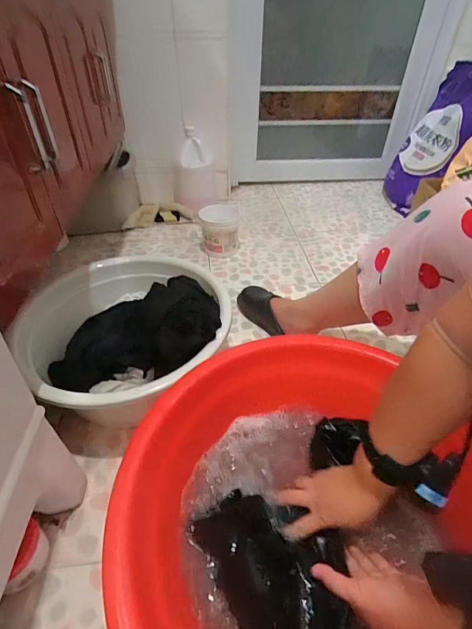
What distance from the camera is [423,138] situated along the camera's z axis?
1194mm

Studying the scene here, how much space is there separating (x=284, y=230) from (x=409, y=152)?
22.51 inches

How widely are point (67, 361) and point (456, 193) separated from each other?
2.291 ft

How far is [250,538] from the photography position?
18.00 inches

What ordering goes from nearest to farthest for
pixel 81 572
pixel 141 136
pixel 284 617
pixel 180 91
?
pixel 284 617
pixel 81 572
pixel 180 91
pixel 141 136

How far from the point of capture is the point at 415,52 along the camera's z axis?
3.964 ft

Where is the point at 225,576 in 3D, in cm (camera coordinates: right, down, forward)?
(-1.3, 33.0, 42.6)

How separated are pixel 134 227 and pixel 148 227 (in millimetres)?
45

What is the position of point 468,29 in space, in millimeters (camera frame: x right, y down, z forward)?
(778, -954, 1135)

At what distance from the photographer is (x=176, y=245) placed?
1.10m

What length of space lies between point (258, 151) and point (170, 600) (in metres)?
1.34

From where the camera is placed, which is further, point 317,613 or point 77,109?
point 77,109

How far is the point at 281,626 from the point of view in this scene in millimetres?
394

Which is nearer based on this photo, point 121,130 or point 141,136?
point 121,130

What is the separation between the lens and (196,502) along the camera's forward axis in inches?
18.66

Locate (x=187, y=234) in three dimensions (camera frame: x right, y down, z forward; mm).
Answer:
(-165, -273, 1157)

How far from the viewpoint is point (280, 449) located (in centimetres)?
54.9

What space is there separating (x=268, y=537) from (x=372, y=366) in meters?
0.29

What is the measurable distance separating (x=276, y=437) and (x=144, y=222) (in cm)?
90.7

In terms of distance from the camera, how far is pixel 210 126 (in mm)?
1125

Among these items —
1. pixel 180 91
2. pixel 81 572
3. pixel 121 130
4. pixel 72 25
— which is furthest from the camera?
pixel 121 130

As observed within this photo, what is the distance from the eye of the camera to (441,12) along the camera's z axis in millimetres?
1138

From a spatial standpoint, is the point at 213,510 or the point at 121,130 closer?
the point at 213,510
